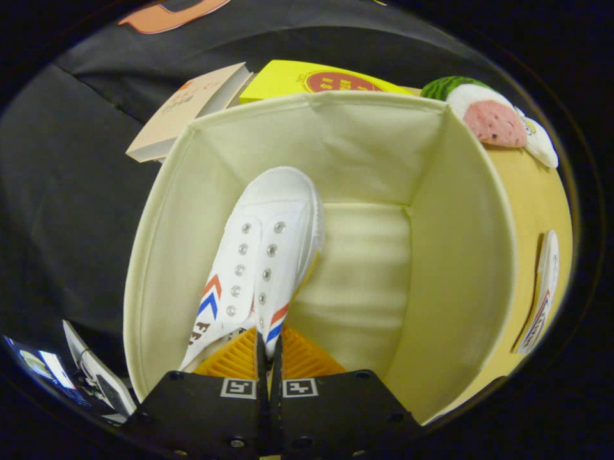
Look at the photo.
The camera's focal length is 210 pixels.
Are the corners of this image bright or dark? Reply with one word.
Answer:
Dark
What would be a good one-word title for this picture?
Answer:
Sneaker
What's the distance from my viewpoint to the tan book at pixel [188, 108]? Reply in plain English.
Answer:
It's about 21.6 centimeters away.
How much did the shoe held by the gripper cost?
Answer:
The photo can't tell me what the shoe cost.
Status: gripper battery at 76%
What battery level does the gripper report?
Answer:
It reports 76%.
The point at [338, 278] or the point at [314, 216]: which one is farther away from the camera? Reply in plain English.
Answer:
The farther one is the point at [338, 278].
